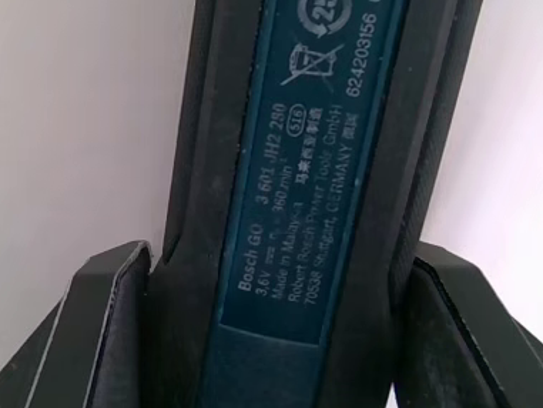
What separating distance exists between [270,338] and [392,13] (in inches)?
1.68

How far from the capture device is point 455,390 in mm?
68

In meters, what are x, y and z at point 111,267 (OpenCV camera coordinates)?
(-0.023, 0.009, 0.080)

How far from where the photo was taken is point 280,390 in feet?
0.25

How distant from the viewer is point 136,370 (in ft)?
0.26

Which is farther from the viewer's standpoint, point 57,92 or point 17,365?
point 57,92

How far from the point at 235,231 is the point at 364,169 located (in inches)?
0.69

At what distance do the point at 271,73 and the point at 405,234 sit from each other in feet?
0.09

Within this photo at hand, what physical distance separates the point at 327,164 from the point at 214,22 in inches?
0.87

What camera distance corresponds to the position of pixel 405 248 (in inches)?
2.97

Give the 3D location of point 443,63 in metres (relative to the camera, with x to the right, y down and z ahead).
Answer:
(0.021, -0.017, 0.070)

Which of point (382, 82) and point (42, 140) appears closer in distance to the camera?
point (382, 82)

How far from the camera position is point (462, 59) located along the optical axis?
0.07 metres

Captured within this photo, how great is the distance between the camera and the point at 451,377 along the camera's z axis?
2.73 inches

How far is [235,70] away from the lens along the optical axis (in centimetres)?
6.8

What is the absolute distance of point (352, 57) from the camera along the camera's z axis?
0.07m

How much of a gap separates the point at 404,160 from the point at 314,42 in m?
0.02

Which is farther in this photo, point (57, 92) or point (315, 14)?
point (57, 92)

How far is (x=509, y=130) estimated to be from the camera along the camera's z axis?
0.345 ft

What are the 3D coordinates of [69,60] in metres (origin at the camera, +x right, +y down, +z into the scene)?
(-0.037, -0.027, 0.101)
